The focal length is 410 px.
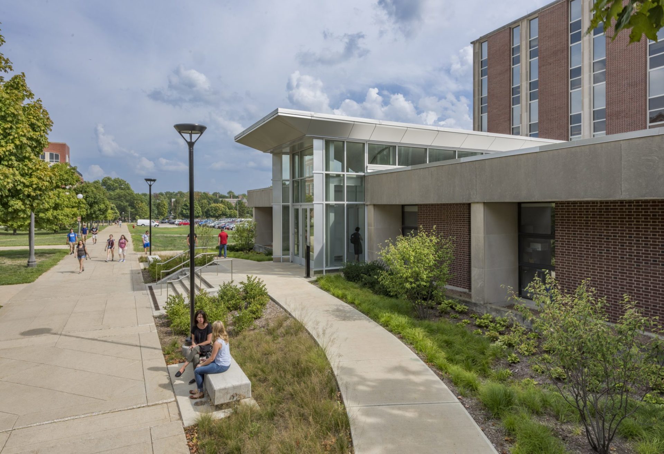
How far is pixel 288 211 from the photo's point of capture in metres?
20.5

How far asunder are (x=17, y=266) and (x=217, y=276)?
41.7ft

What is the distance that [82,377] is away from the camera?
7.40 metres

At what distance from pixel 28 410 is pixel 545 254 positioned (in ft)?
36.9

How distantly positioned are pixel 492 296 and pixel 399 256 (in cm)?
296

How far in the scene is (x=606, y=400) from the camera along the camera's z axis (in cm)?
463

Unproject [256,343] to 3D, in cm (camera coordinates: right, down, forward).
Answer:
(-163, 250, 889)

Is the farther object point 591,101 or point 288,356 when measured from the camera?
point 591,101

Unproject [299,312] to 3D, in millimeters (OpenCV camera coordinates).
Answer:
(-836, 2207, 10711)

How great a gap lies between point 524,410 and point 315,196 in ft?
39.6

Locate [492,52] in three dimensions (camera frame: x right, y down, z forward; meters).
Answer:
(15.09, -16.45, 39.03)

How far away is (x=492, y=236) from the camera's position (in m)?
11.1

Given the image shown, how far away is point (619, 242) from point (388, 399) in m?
6.35

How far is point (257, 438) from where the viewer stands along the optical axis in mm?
5164

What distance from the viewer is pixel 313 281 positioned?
15.2 meters

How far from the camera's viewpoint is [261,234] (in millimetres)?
29172

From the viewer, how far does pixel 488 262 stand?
36.0 ft

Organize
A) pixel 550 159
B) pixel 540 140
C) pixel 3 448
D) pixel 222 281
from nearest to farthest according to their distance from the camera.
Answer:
pixel 3 448 < pixel 550 159 < pixel 222 281 < pixel 540 140

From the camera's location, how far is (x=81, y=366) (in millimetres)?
7934

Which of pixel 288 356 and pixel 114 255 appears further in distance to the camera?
pixel 114 255

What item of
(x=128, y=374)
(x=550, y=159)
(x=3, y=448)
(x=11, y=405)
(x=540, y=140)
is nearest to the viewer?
(x=3, y=448)

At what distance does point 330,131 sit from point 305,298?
707 cm

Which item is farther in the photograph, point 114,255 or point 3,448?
point 114,255
